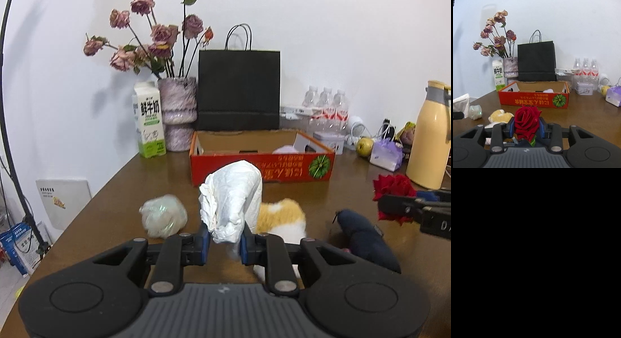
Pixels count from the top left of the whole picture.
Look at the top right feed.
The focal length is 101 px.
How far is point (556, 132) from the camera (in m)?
0.080
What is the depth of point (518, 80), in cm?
74.7
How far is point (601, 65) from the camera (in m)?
0.557
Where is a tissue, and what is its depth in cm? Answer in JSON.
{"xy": [458, 104], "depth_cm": 20.2}
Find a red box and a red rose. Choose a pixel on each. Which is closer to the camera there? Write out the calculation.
Red box: at (533, 101), depth ≈ 44.2 cm
Red rose: at (526, 119), depth ≈ 12.3 cm
Compare the depths: 12.3 < 44.2
Closer: red rose
